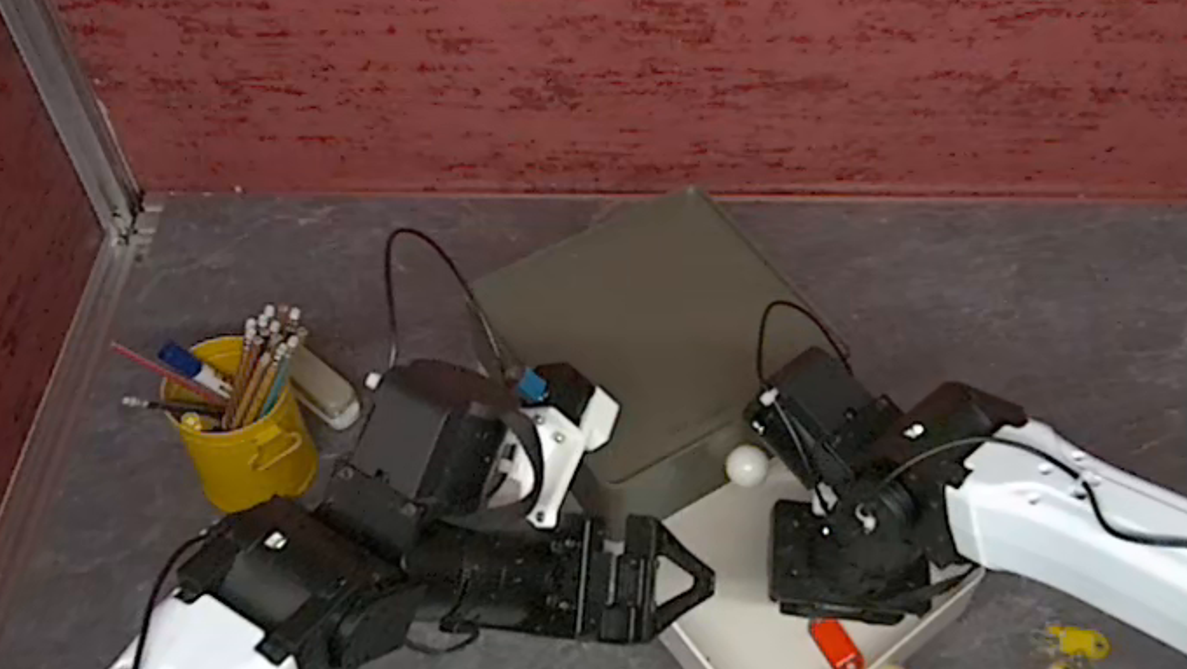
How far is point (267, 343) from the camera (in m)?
0.90
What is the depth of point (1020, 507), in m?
0.58
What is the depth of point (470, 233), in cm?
121.2
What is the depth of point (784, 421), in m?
0.72
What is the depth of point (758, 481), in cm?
82.6
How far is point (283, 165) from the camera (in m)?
1.24
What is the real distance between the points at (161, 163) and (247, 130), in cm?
10.5
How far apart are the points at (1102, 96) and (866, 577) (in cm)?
63.2
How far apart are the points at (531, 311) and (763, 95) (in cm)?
38.8
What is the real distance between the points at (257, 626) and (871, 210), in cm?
84.5
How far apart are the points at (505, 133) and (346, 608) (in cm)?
74.6
